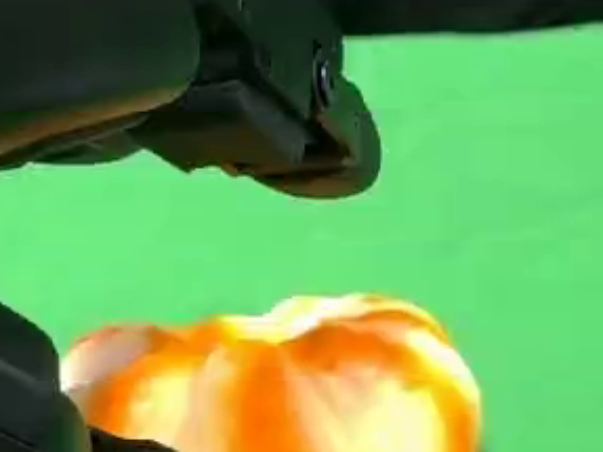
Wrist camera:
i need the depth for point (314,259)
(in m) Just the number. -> 0.302
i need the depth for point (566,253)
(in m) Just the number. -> 0.293
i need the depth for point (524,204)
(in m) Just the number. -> 0.323
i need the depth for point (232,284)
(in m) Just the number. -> 0.292
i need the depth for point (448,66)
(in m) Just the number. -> 0.446
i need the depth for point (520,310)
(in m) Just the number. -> 0.267
